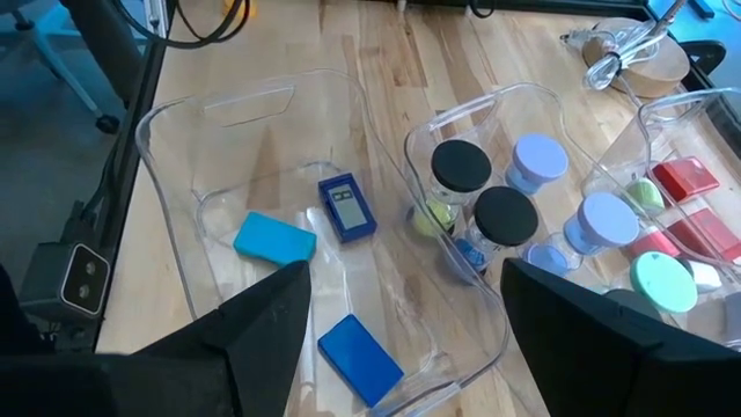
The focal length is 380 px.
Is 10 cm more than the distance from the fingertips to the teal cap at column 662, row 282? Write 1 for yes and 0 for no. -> 0
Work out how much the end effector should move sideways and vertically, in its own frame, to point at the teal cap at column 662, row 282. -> right: 18.8 cm, then down: 8.3 cm
